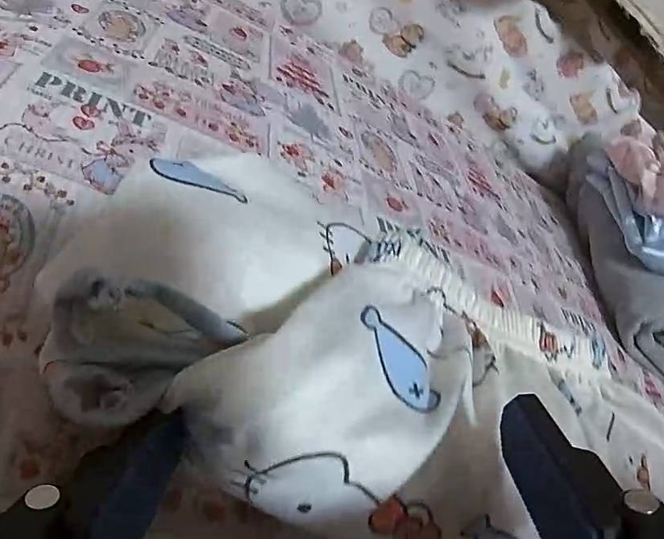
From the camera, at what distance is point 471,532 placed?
0.117 meters

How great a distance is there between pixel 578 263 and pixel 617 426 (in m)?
0.293

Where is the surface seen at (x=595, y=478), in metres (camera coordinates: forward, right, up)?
(0.078, 0.049, -0.039)

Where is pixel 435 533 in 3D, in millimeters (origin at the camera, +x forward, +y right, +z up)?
(115, 27, -70)

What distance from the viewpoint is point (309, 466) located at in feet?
0.328

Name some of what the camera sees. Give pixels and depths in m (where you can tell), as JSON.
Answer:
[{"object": "pants", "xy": [341, 397], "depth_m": 0.107}, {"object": "elastic waistband", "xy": [469, 292]}]

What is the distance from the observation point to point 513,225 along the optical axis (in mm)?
374

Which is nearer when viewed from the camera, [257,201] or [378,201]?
[257,201]

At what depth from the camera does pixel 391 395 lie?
11.4cm

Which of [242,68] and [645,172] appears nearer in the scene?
[242,68]

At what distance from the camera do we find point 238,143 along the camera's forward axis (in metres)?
0.218

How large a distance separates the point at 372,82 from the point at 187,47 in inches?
7.12

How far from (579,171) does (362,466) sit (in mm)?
476

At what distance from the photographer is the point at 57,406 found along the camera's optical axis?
9.9 cm

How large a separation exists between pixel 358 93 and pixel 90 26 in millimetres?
201

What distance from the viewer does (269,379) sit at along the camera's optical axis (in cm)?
10.1

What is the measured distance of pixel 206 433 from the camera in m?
0.098

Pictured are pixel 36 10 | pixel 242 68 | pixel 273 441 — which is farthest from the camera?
pixel 242 68
